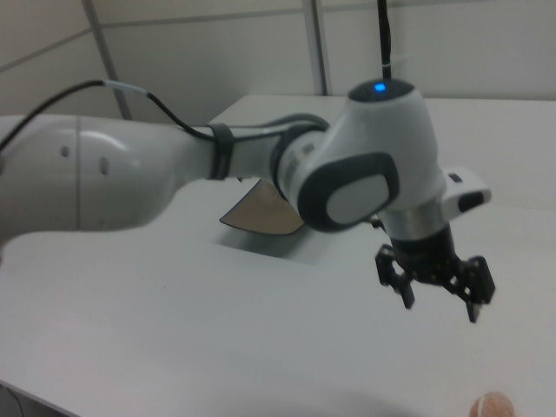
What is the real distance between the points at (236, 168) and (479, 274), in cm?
32.0
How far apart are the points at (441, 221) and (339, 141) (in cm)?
16.6
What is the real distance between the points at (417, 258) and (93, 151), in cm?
39.3
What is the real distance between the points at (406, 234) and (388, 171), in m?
0.103
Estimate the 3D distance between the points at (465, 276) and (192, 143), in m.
0.387
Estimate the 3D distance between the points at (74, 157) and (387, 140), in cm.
30.2
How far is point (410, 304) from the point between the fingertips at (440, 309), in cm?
4.3
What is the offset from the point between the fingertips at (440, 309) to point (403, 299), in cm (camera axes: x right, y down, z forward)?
-4.9, -1.2, 1.2
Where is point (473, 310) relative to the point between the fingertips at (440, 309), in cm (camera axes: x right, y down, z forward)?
2.9, -0.8, -4.6
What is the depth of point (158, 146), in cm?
49.5
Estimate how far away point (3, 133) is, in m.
0.446
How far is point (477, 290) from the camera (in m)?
0.655
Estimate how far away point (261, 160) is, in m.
0.635
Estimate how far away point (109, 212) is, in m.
0.470
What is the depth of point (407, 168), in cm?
56.0
